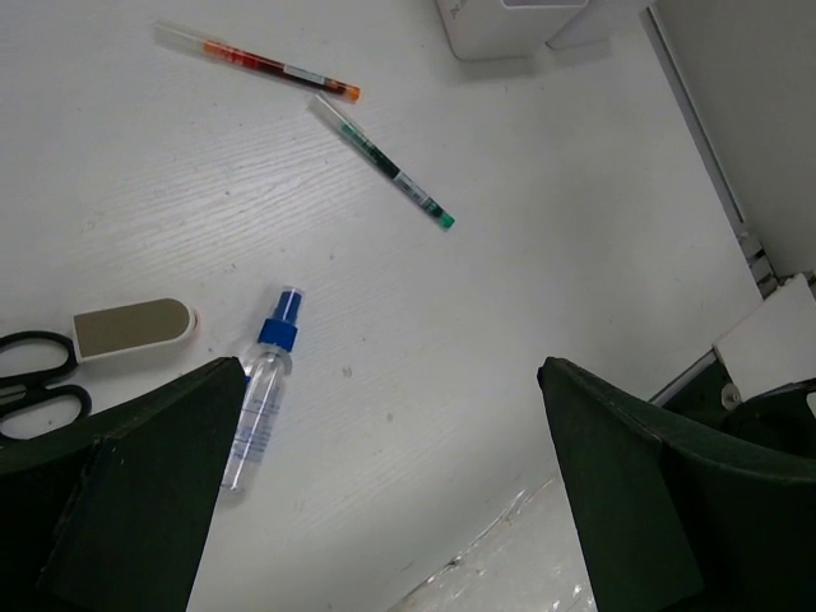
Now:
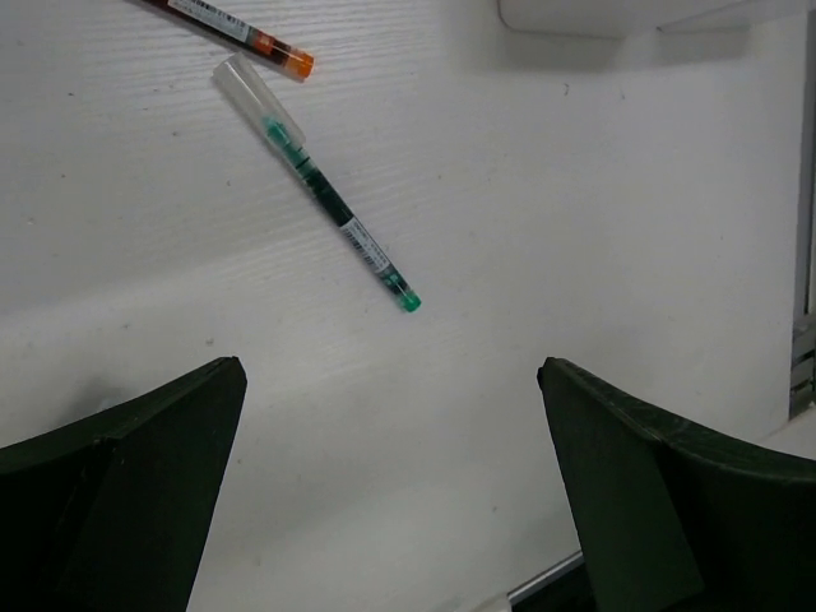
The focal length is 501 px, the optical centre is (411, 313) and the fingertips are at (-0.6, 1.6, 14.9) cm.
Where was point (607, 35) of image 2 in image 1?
[521, 54]
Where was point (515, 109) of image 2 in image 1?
[479, 102]
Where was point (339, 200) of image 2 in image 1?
[389, 162]
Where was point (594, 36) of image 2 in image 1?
[513, 56]
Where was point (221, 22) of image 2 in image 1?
[309, 76]
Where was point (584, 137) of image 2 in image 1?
[527, 114]
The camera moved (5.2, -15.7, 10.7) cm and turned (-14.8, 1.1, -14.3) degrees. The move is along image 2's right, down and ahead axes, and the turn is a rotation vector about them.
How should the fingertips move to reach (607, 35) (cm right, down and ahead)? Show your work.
In image 1: (521, 54)
Lens distortion: small
With the camera's turn undone = (521, 54) rotated by (14.8, -1.1, 14.3) degrees = (620, -92)
Disparity in y = -92 - 35 = -127 px
Pixels from centre = -92 - 313 = -405 px
Depth = (focal length × move down - pixels from centre × move ahead) / disparity = (501 × (-15.7) - (-405) × 10.7) / (-127) = (-7865.7 - (-4333.5)) / (-127) = -3532.2 / (-127) = 27.8 cm
Right of the camera ≈ 11.1 cm
Down from the camera ≈ -15.6 cm
Offset = (right, down, depth) - fingertips = (11.1, -15.6, 27.8) - (-0.6, 1.6, 14.9) = (11.7, -17.2, 12.9) cm
Between the fingers? no
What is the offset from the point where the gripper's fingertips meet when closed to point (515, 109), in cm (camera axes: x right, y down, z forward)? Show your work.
In image 1: (479, 102)
Lens distortion: small
With the camera's turn undone = (479, 102) rotated by (14.8, -1.1, 14.3) degrees = (554, -43)
Disparity in y = -43 - 109 = -152 px
Pixels from centre = -43 - 313 = -356 px
Depth = (focal length × move down - pixels from centre × move ahead) / disparity = (501 × (-15.7) - (-356) × 10.7) / (-152) = (-7865.7 - (-3809.2)) / (-152) = -4056.5 / (-152) = 26.7 cm
Right of the camera = (x - centre x) × depth / focal length = (515 - 411) × 26.7 / 501 = 5.5 cm
Down from the camera = (y - centre y) × depth / focal length = (109 - 313) × 26.7 / 501 = -10.9 cm
Offset = (right, down, depth) - fingertips = (5.5, -10.9, 26.7) - (-0.6, 1.6, 14.9) = (6.1, -12.5, 11.8) cm
Between the fingers? no
